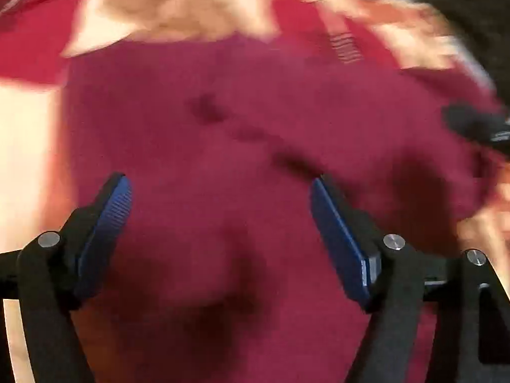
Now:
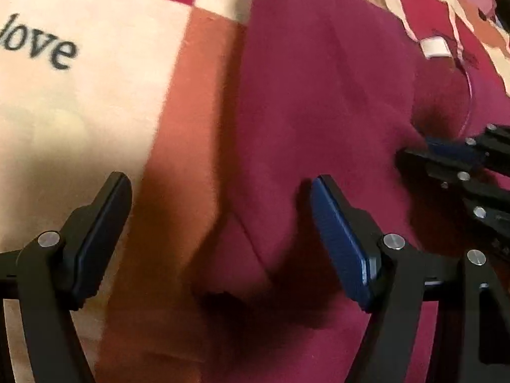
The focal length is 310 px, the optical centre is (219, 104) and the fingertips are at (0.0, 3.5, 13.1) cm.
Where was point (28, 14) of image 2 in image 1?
out of view
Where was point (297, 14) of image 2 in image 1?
[118, 80]
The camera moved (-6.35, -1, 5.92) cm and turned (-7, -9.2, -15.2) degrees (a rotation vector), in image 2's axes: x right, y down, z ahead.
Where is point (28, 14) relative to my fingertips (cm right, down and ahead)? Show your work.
In image 1: out of view, so can't triangulate
Depth by eye ≈ 14.7 cm
Right of the camera ≈ -10.9 cm
Down from the camera ≈ -5.1 cm
Offset = (right, down, depth) - fingertips = (-10.9, -5.1, 14.7) - (0.0, 3.5, 13.1) = (-10.9, -8.6, 1.6) cm
Between the fingers? no
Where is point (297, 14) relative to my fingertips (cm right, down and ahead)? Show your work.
In image 1: (118, 80)
Lens distortion: too large to triangulate
Depth by eye ≈ 16.4 cm
Right of the camera ≈ 4.4 cm
Down from the camera ≈ -5.0 cm
Offset = (right, down, depth) - fingertips = (4.4, -5.0, 16.4) - (0.0, 3.5, 13.1) = (4.4, -8.5, 3.3) cm
Between the fingers? no
